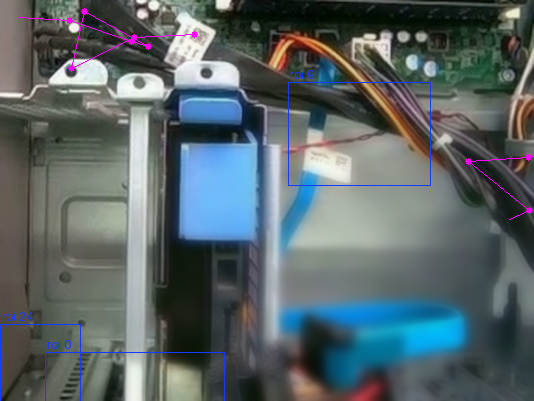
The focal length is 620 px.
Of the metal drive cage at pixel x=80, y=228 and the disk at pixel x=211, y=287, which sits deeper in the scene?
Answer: The metal drive cage.
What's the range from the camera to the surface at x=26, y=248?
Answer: Roughly 300 mm.
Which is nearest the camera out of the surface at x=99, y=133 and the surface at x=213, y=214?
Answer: The surface at x=213, y=214.
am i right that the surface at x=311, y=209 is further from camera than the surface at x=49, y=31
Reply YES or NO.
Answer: YES.
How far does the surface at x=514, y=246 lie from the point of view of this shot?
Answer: Roughly 283 mm.
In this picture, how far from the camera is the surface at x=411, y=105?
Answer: Roughly 264 mm.
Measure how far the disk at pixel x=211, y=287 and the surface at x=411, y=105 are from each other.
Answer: Roughly 135 mm.
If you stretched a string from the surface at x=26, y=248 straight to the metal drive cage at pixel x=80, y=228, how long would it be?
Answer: Roughly 28 mm.
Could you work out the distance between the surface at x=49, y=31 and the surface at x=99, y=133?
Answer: Roughly 64 mm.
